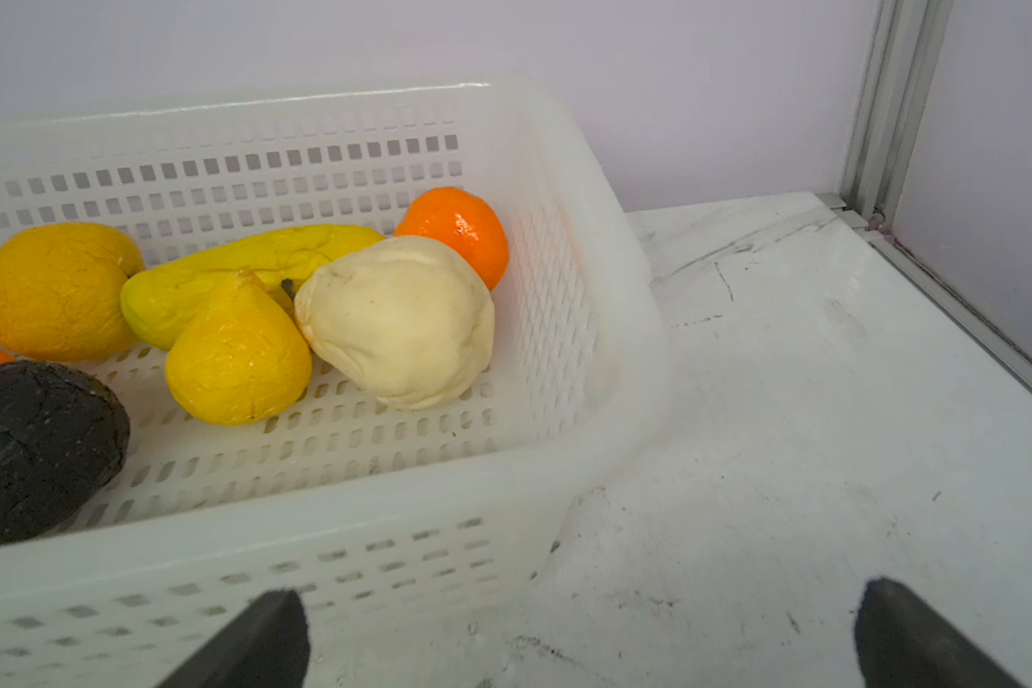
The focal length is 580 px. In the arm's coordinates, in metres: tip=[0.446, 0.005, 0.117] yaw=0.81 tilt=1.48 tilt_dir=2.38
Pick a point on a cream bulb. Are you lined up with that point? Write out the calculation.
Cream bulb: pixel (398, 319)
Where the gripper would land if lowered straight down: below the image
Error right in the image ≈ -0.065 m
Error up in the image ≈ 0.127 m
Image right, in the arm's axes = (cos(yaw), sin(yaw)) = (cos(0.81), sin(0.81)) = (0.689, 0.724)
Image up, in the arm's axes = (-sin(yaw), cos(yaw)) = (-0.724, 0.689)
Move = error right · image right + error up · image up = -0.065 · (0.689, 0.724) + 0.127 · (-0.724, 0.689) = (-0.137, 0.040) m
Target = tip + move = (0.446, 0.005) + (-0.137, 0.040) = (0.309, 0.045) m
Distance to move = √((-0.137)² + 0.040²) = 0.143 m
Lined up (within 0.02 m)? 0.143 ≥ 0.02, so no
